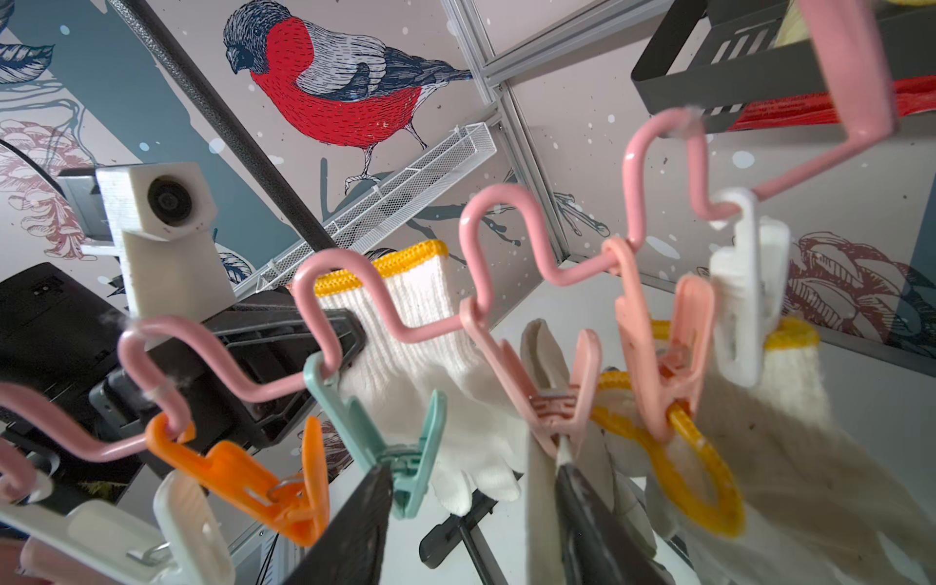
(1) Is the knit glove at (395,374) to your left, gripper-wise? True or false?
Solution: true
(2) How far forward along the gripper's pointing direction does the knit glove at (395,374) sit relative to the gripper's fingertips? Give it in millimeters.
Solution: 59
